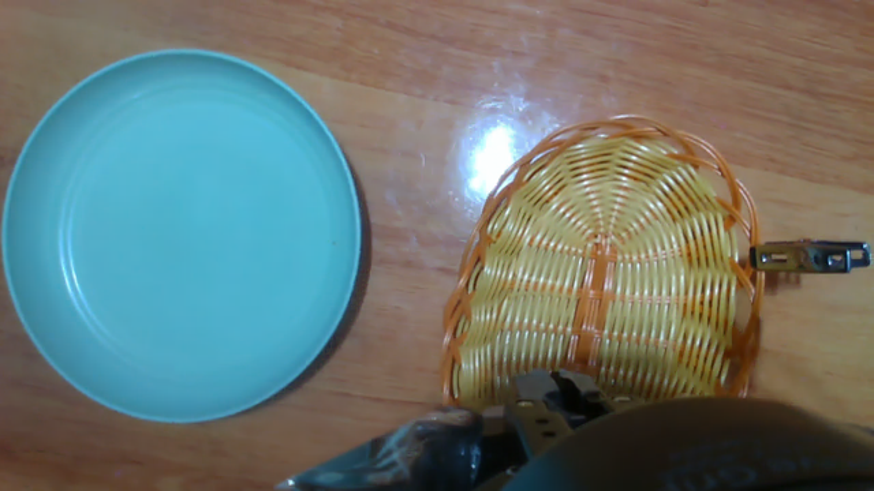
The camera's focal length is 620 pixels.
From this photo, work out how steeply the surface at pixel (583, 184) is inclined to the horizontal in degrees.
25 deg
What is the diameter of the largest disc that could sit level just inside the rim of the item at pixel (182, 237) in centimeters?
19.1 centimeters
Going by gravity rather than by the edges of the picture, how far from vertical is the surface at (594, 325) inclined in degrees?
88 deg
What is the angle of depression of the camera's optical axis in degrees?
85 deg
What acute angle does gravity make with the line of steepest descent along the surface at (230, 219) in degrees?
89 deg
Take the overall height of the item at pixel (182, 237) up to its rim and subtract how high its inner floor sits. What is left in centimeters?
2.4 centimeters
